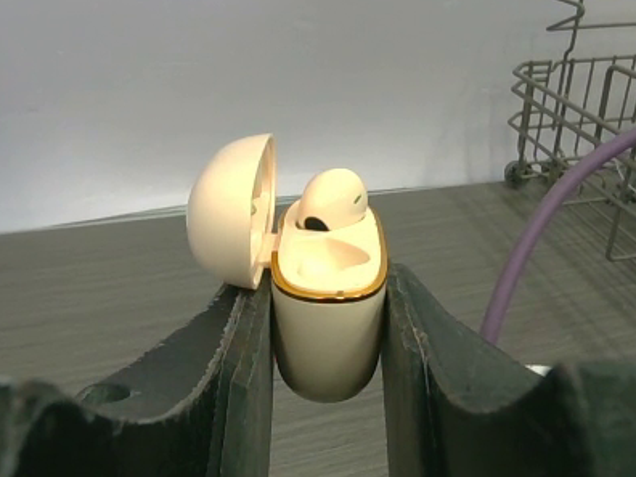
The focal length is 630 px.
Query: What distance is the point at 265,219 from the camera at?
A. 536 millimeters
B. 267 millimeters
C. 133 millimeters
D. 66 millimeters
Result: C
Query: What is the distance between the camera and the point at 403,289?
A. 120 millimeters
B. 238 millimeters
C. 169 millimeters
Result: A
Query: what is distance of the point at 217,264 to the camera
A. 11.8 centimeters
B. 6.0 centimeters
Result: A
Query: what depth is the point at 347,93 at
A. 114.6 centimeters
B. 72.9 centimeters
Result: B
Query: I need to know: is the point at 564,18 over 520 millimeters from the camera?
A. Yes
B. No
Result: A
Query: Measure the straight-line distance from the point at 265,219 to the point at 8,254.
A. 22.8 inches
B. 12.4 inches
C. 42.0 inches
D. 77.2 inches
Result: A
